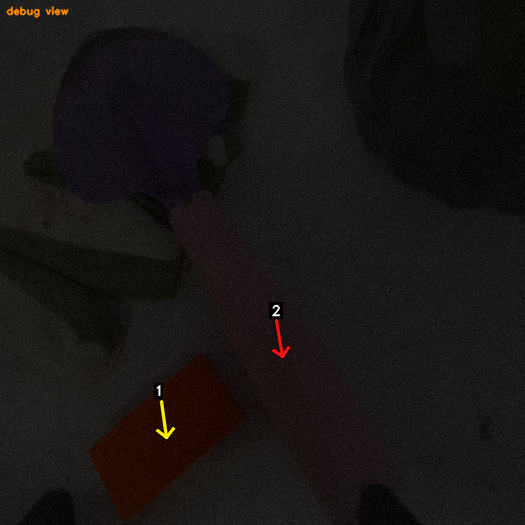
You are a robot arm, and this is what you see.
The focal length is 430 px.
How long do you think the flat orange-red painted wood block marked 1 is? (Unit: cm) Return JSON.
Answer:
{"estimate_cm": 5.1}
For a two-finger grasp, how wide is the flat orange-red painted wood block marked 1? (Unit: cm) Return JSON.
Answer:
{"estimate_cm": 2.5}
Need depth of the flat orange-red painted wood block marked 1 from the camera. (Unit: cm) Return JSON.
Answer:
{"estimate_cm": 14.3}
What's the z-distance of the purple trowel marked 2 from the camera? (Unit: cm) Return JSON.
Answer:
{"estimate_cm": 12.5}
